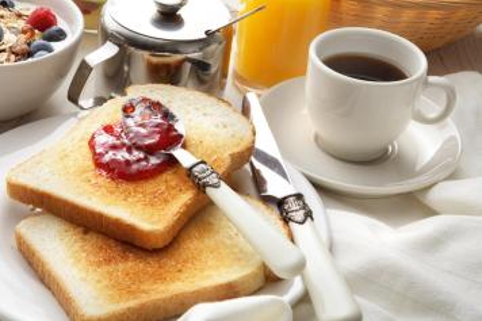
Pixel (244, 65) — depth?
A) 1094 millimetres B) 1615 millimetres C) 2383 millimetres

A)

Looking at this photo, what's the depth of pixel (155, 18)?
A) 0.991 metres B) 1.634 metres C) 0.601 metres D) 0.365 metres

A)

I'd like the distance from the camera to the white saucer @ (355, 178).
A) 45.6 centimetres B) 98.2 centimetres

B)

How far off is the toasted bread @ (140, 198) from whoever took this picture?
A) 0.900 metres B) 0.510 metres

A)

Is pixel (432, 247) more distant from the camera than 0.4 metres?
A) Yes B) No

A)

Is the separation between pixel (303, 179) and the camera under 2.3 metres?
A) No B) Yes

B)

